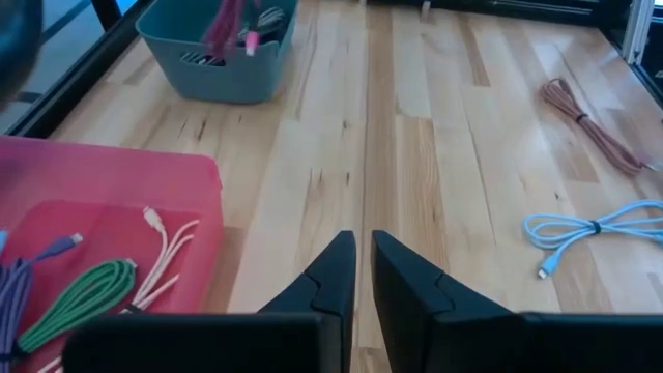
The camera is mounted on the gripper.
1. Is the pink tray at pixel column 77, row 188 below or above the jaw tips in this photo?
above
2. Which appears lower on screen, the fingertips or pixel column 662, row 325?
pixel column 662, row 325
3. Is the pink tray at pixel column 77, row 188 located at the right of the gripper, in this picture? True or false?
false
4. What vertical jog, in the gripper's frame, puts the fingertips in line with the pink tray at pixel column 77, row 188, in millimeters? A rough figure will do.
39 millimeters down
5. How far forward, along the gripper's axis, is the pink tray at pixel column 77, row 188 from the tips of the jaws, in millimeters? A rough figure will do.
about 168 millimeters
